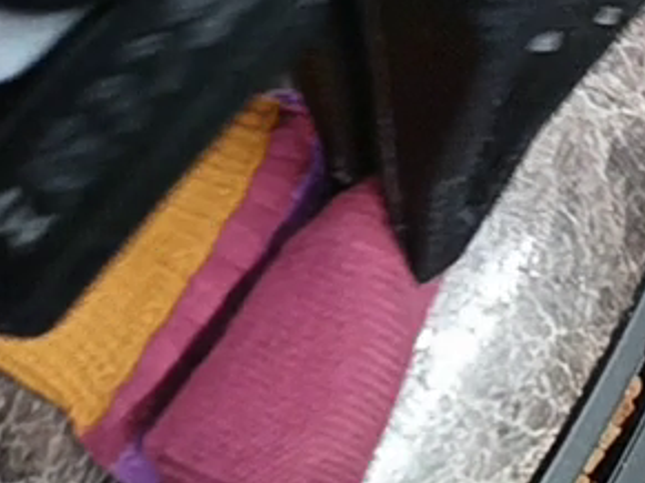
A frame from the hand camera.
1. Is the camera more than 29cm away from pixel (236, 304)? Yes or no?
No
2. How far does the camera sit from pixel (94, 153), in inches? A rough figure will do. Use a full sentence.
Along the camera's viewing axis, pixel (94, 153) is 2in out.
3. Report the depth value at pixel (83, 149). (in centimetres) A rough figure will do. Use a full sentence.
From the lens, pixel (83, 149) is about 6cm away.
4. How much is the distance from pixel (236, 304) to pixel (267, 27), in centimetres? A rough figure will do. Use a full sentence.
From pixel (236, 304) to pixel (267, 27) it is 8cm.
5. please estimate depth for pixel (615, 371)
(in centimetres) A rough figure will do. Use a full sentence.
In camera coordinates, pixel (615, 371) has a depth of 18cm.
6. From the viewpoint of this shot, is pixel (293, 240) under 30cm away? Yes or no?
Yes
